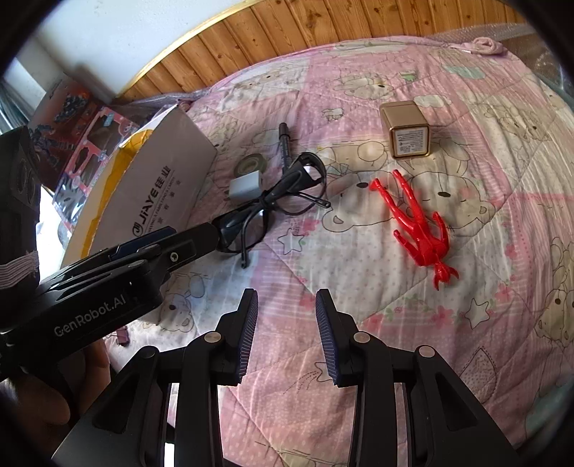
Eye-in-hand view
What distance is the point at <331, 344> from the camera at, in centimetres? 8.0
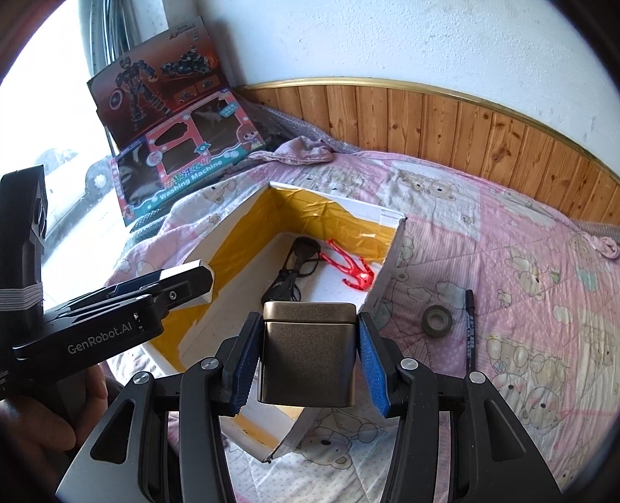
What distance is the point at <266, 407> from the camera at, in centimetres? 25.7
